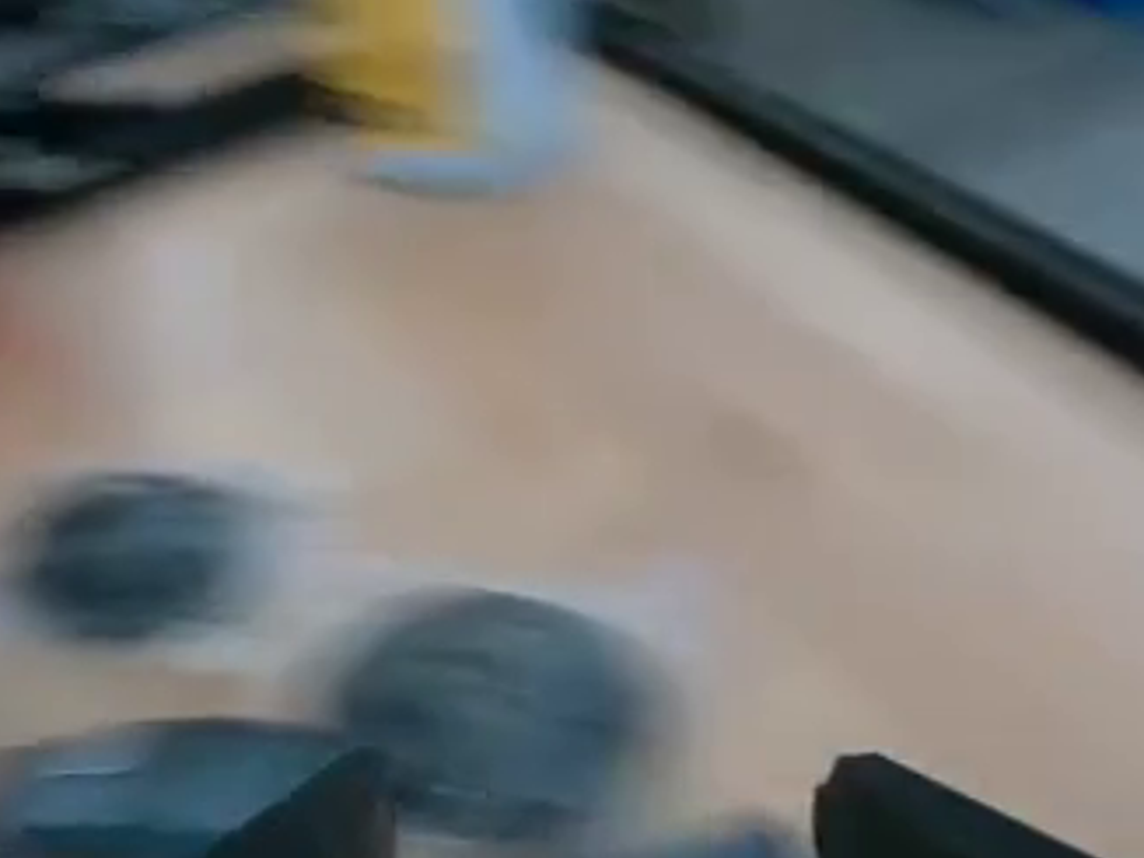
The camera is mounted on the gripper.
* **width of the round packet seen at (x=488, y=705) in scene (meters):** 0.085
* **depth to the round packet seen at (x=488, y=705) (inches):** 11.9
